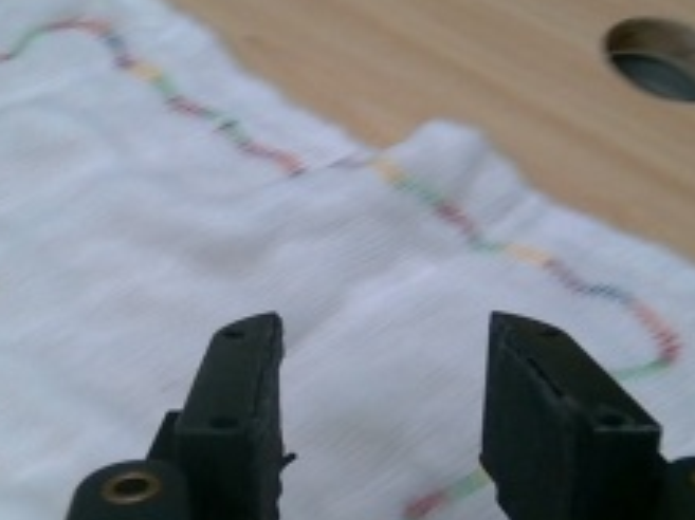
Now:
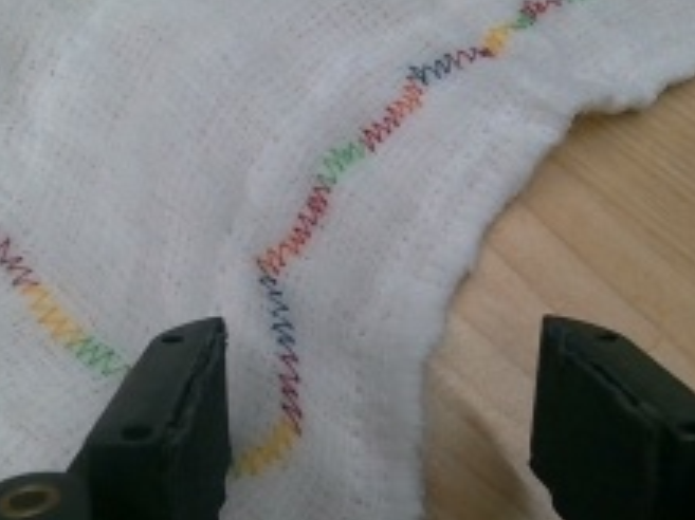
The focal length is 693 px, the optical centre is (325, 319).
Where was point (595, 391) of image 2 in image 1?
on the gripper
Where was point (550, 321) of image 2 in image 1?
on the gripper
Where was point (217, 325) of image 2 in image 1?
on the gripper
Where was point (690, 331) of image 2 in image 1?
out of view
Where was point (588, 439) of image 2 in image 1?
on the gripper
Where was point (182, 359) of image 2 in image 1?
on the gripper
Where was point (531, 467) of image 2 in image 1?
on the gripper
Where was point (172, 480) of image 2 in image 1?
on the gripper
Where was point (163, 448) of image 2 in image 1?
on the gripper
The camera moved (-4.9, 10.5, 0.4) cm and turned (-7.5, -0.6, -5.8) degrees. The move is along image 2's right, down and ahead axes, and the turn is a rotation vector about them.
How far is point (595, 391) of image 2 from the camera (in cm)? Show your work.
Match in image 1: it moves with the camera, so can't triangulate
Estimated depth ≈ 7.8 cm
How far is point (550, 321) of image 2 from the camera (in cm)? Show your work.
Match in image 1: it moves with the camera, so can't triangulate
Estimated depth ≈ 9.3 cm
